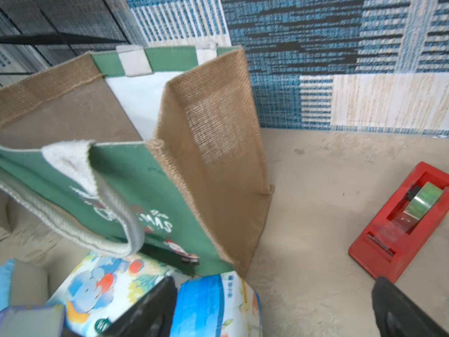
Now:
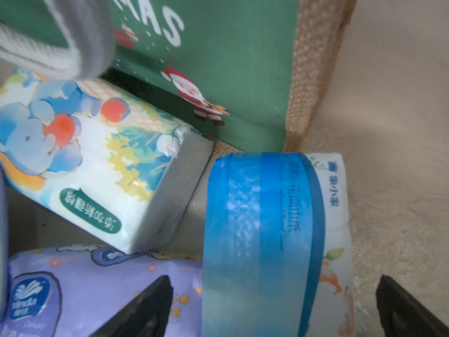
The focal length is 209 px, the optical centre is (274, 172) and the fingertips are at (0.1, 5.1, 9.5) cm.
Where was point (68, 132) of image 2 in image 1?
[109, 283]
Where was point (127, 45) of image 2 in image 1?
[148, 232]
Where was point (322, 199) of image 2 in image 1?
[223, 295]
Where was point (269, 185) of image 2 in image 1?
[202, 292]
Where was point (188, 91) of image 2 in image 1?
[177, 249]
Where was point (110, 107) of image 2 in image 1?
[134, 265]
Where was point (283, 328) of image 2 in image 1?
out of view
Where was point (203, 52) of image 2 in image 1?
[180, 234]
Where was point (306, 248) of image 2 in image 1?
[215, 321]
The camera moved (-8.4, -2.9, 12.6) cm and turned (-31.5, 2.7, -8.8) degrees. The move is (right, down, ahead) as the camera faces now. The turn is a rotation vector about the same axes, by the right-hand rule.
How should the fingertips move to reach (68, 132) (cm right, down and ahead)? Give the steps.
Same point in image 1: (109, 283)
Lens distortion: small, but non-square pixels can throw off triangulation
Depth ~ 13.7 cm
Right of the camera ~ -13.6 cm
Down from the camera ~ -2.5 cm
Offset = (right, down, depth) - fingertips = (-13.6, -2.5, 13.7) - (0.1, 5.1, 9.5) = (-13.7, -7.6, 4.2) cm
Between the fingers? no
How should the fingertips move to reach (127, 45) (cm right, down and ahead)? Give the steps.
Same point in image 1: (148, 232)
Lens distortion: small, but non-square pixels can throw off triangulation
Depth ~ 13.5 cm
Right of the camera ~ -9.6 cm
Down from the camera ~ -7.7 cm
Offset = (right, down, depth) - fingertips = (-9.6, -7.7, 13.5) - (0.1, 5.1, 9.5) = (-9.7, -12.8, 4.0) cm
Between the fingers? no
